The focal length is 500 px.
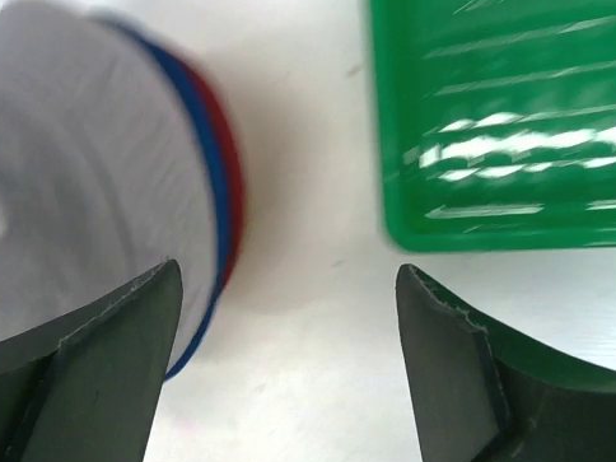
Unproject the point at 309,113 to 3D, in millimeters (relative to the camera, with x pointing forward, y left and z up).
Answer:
(369, -1, 87)

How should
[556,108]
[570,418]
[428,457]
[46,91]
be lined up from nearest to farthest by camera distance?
[570,418]
[428,457]
[46,91]
[556,108]

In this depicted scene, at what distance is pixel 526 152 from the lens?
301 millimetres

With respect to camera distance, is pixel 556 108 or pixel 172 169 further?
pixel 556 108

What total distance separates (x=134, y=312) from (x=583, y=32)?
0.292m

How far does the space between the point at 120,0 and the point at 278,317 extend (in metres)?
0.314

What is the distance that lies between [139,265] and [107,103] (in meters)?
0.075

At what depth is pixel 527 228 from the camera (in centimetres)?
26.9

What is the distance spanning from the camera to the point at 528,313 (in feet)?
1.038

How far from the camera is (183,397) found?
46.2cm

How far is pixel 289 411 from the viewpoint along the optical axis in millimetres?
410

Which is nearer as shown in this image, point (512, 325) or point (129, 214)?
point (129, 214)

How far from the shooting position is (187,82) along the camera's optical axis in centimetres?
26.2

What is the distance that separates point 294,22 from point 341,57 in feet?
0.159

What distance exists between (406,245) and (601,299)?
0.125 m

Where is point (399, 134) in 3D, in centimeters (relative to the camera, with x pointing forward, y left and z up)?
(27.6, -5.0, 5.4)

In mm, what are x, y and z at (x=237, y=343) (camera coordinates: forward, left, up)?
(426, 60, -95)

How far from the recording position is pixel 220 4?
1.292 feet

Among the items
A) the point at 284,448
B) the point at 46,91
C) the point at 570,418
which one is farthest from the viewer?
the point at 284,448

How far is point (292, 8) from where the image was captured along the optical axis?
36.6 cm

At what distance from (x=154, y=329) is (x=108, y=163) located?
4.73 inches

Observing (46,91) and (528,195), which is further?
(528,195)

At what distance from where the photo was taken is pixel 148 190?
0.759 ft
